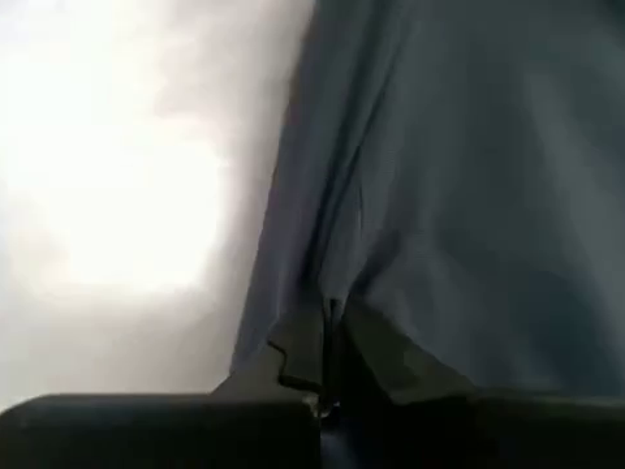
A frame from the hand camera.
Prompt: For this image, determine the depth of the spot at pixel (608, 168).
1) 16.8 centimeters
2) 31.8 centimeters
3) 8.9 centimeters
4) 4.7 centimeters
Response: 1) 16.8 centimeters

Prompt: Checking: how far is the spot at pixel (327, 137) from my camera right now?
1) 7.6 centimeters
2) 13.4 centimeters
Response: 2) 13.4 centimeters

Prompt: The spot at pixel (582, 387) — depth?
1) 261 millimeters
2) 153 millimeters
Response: 2) 153 millimeters

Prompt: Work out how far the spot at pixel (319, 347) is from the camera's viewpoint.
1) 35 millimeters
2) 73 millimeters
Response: 2) 73 millimeters

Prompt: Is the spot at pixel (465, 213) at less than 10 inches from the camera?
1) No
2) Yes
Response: 2) Yes

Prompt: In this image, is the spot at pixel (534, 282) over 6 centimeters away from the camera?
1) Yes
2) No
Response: 1) Yes

